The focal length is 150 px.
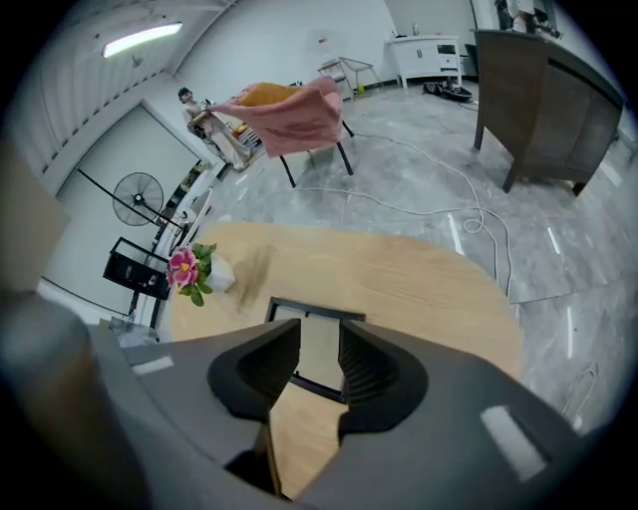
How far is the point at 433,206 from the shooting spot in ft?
2.148

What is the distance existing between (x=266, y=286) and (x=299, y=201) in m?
0.947

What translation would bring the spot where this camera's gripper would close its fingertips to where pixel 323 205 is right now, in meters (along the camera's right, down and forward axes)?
(0.038, -0.356, 0.887)

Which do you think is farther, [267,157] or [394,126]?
[267,157]

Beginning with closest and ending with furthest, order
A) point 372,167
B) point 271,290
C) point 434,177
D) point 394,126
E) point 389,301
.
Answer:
1. point 389,301
2. point 271,290
3. point 434,177
4. point 372,167
5. point 394,126

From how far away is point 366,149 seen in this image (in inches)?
42.49

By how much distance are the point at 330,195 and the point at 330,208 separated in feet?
0.401

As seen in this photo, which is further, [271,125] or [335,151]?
[335,151]

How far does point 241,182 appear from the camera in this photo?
78.54 inches

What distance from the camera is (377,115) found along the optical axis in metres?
1.316

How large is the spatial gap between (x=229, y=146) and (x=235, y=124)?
5.292ft

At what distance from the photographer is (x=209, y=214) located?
2131mm

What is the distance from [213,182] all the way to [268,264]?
3.646 m

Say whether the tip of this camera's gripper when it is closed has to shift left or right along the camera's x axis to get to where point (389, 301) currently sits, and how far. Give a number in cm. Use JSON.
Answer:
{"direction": "right", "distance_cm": 10.5}

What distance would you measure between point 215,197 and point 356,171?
2586 mm

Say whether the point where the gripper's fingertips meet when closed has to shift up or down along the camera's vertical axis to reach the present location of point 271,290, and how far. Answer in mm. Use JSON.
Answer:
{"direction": "down", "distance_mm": 26}

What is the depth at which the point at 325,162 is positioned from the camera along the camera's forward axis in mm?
1228

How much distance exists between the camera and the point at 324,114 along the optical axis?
2.307 ft

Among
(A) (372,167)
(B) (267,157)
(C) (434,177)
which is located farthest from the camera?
(B) (267,157)

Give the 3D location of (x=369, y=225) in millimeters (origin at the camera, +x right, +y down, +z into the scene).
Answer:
(268, -133, 776)

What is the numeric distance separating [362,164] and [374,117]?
96.1 cm

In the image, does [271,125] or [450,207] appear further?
[271,125]

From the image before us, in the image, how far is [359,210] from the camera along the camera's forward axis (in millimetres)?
846

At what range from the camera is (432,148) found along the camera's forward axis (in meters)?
0.800

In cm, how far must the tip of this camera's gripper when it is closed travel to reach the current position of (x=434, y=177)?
103.3

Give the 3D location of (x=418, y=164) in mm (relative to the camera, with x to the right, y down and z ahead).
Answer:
(642, -555, 799)

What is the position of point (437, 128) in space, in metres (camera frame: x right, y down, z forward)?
(0.987, -1.018, 0.859)
